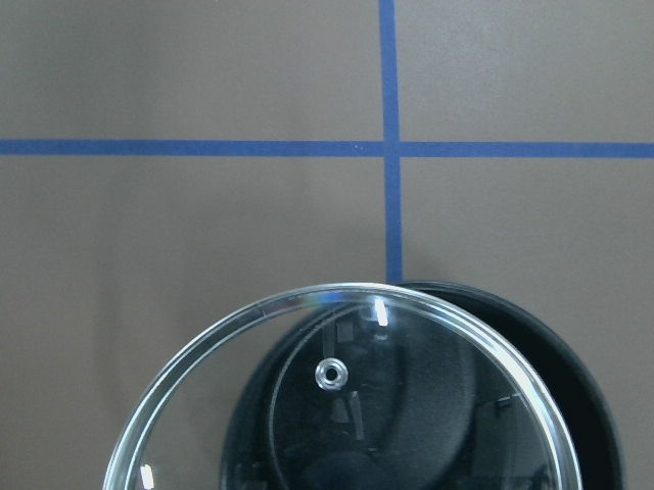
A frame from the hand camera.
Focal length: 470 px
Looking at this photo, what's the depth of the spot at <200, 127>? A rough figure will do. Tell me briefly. It's about 298 mm away.
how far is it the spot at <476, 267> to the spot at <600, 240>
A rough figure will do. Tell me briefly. I get 80 mm.
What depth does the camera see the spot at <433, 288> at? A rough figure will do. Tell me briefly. About 252 mm from the camera.
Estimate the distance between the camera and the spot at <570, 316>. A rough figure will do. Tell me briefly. 293 mm, roughly.
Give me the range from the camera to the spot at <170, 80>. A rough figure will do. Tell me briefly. The depth is 300 mm.
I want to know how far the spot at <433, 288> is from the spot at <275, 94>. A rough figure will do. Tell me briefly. My estimate is 156 mm.
